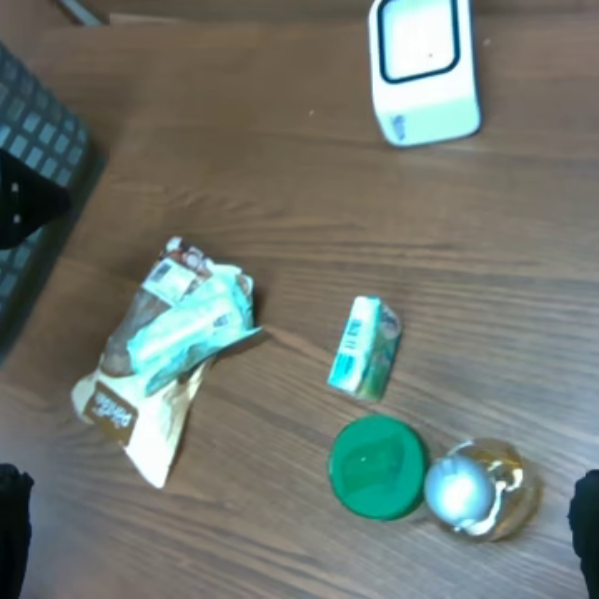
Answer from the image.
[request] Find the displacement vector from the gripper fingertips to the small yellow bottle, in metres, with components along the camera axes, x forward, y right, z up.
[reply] 0.149, 0.077, -0.051
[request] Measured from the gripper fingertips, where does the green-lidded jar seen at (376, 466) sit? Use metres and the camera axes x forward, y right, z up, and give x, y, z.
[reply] 0.250, 0.040, -0.074
